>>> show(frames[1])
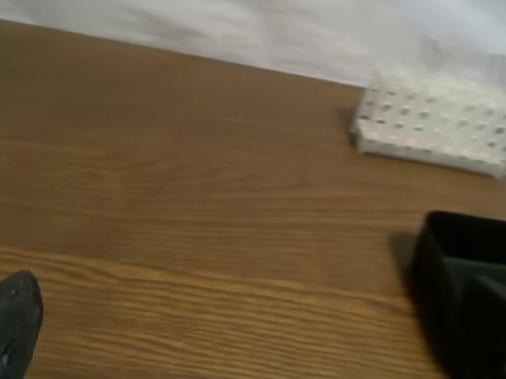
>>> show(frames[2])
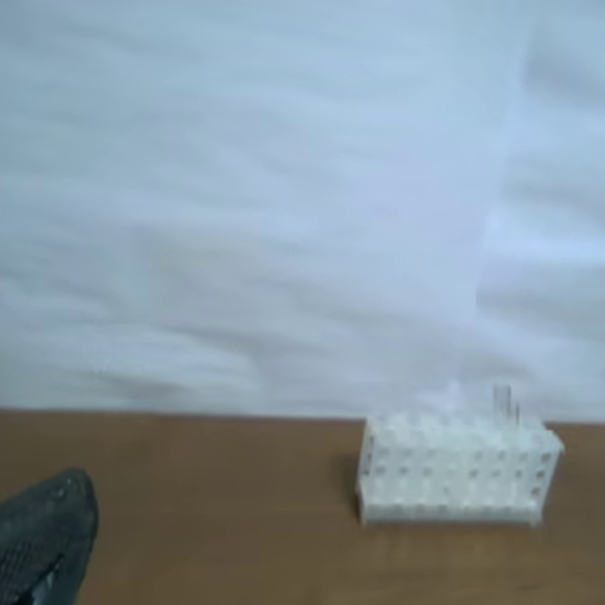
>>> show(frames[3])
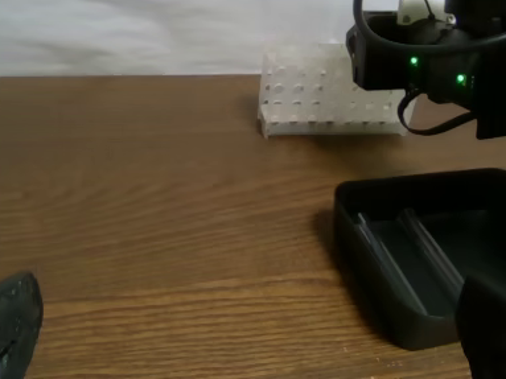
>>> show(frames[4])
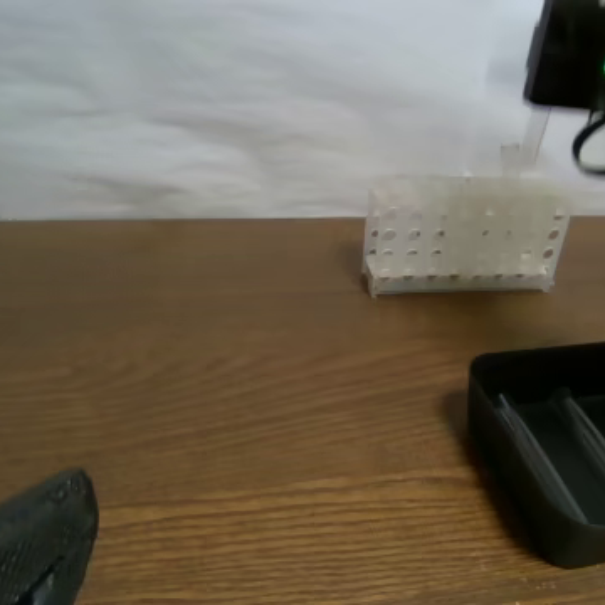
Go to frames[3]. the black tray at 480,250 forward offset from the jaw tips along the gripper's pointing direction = 22.3 centimeters
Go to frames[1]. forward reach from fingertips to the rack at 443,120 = 37.0 centimeters
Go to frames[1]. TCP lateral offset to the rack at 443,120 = Right 19.2 centimeters
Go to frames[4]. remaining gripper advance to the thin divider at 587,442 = 21.2 centimeters
